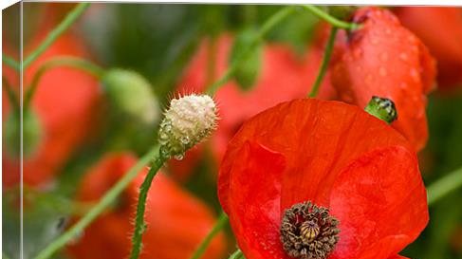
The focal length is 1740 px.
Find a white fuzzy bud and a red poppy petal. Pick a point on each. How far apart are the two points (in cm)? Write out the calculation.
White fuzzy bud: pixel (187, 123), depth ≈ 50.1 cm
Red poppy petal: pixel (258, 207), depth ≈ 53.4 cm
Gap in the image plane ≈ 3.1 cm
Depth gap = 53.4 − 50.1 = 3.3 cm
Distance = √(gap in the image plane² + depth gap²) = √(3.1² + 3.3²) = 4.5 cm
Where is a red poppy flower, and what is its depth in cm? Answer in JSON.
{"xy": [323, 197], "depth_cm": 55.1}
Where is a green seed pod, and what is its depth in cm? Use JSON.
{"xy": [247, 58], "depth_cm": 65.1}
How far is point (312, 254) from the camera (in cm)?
54.2
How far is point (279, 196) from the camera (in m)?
0.543
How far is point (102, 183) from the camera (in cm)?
71.5
